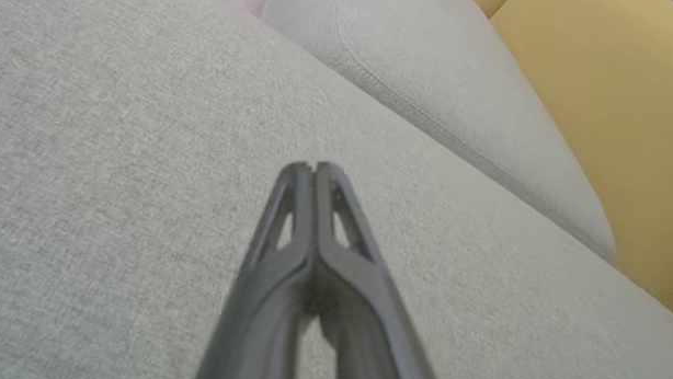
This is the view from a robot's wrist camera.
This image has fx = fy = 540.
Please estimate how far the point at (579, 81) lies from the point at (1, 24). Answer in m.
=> 1.158
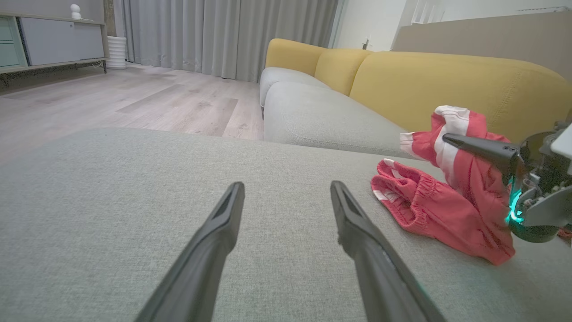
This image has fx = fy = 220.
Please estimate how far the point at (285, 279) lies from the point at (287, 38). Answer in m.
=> 3.672
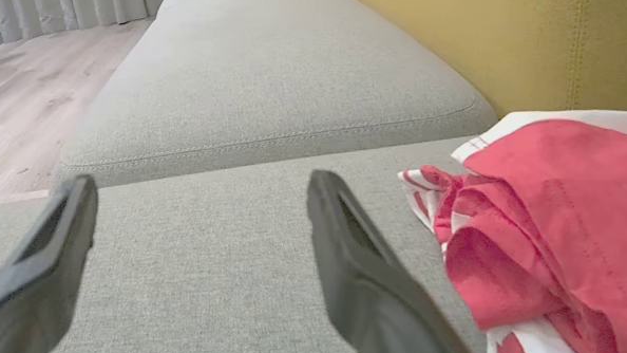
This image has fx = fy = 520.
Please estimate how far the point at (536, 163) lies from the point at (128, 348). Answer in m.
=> 0.211
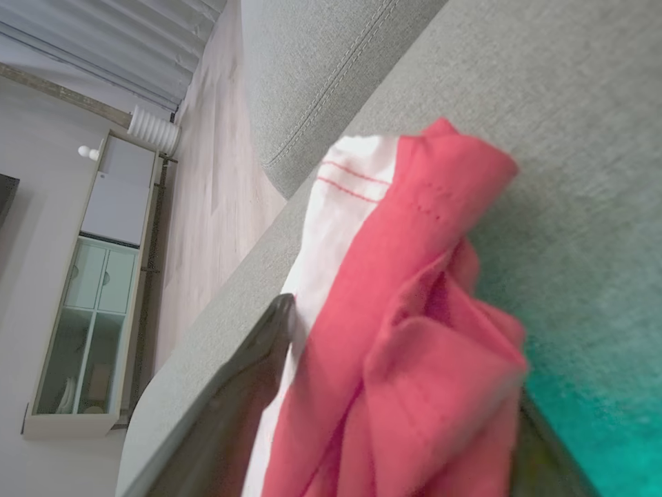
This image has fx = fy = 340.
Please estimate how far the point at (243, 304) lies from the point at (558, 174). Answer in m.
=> 0.197
